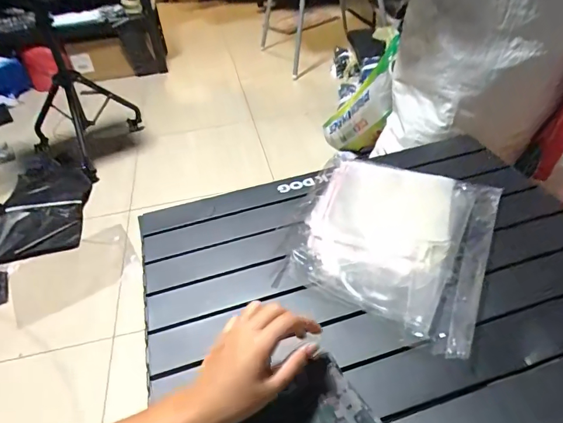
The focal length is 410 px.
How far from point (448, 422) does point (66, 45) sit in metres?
2.016

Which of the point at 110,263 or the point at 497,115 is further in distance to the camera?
the point at 110,263

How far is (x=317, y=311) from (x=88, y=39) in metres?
1.698

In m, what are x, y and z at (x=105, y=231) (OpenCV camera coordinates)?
(-0.562, 0.064, 1.295)

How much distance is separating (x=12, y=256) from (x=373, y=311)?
3.909 ft

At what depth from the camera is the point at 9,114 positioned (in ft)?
6.714

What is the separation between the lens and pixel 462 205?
0.584 metres

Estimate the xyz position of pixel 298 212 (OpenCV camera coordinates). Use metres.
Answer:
(0.024, 0.002, 0.594)

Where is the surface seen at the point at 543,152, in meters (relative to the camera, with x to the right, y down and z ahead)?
(0.520, -0.118, 0.805)

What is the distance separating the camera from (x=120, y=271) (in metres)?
1.150

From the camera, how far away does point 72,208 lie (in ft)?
4.427

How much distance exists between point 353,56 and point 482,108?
1.389 metres

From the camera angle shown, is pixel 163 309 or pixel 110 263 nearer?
pixel 163 309

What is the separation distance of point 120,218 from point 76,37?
92.8 cm

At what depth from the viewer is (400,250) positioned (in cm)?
52.1

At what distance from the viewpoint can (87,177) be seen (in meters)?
1.539

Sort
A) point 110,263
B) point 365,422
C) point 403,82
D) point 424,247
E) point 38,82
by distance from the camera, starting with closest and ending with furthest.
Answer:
point 365,422 < point 424,247 < point 403,82 < point 110,263 < point 38,82

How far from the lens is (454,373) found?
40.5 cm

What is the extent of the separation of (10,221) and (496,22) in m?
1.423

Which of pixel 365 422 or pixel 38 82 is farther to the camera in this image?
pixel 38 82

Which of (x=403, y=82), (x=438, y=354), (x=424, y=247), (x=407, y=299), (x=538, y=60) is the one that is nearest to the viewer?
(x=438, y=354)

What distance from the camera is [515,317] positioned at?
44.8 cm

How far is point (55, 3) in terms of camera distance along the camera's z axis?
1.550 meters
